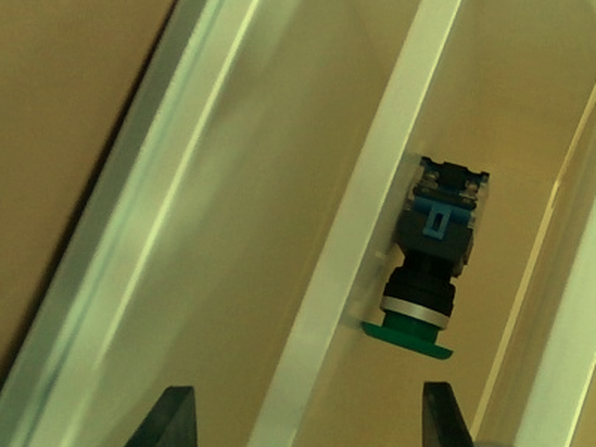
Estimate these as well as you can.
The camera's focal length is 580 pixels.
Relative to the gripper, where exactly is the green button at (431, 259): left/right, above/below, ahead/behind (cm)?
4.4 cm right; 2.8 cm up; 7.4 cm forward.
